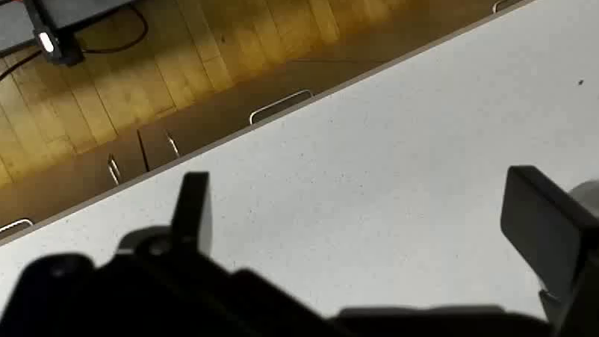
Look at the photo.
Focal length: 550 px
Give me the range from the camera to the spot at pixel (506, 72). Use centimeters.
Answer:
Depth: 76.3 cm.
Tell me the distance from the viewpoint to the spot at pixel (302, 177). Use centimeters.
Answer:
About 69.6 cm.
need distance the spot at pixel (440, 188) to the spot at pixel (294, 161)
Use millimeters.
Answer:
Best guess: 213 mm.
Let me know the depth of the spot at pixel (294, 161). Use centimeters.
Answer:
Estimated at 68.8 cm.
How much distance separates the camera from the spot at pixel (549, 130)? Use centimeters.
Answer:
The camera is 80.3 cm from the spot at pixel (549, 130).
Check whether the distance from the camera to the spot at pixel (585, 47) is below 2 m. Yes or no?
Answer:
yes
